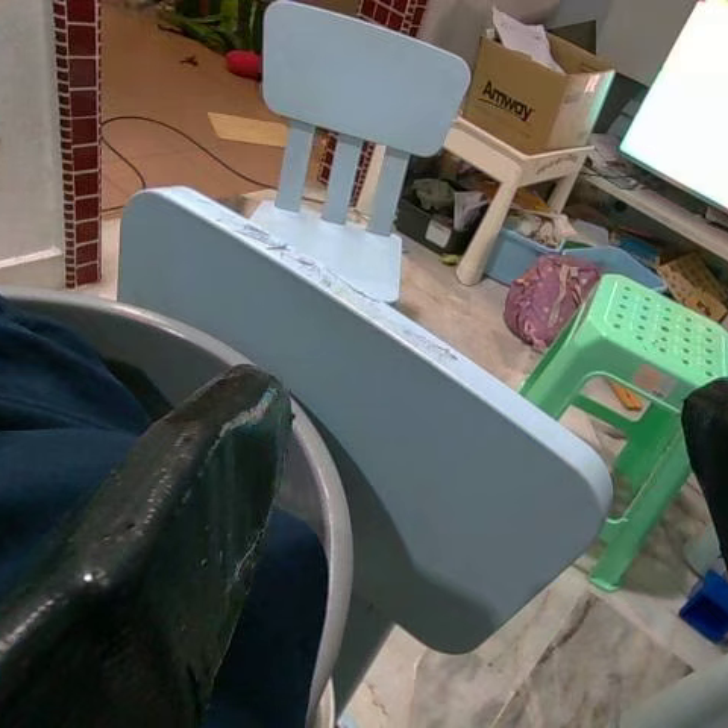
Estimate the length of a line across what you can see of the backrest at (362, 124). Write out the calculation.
Actual span ≈ 29.7 cm
Opposite edges: (264, 98), (440, 146)
Apparent span = √((440 - 264)² + (146 - 98)²) = 182 px
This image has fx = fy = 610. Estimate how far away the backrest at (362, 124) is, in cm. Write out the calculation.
Depth = focal length × actual span / apparent span = 610 × 29.7 / 182 = 99.5 cm
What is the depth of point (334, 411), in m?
0.370
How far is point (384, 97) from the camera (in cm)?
99.7
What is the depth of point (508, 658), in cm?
87.9
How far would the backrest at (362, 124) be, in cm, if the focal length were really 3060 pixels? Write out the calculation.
Depth = focal length × actual span / apparent span = 3060 × 29.7 / 182 = 499.4 cm
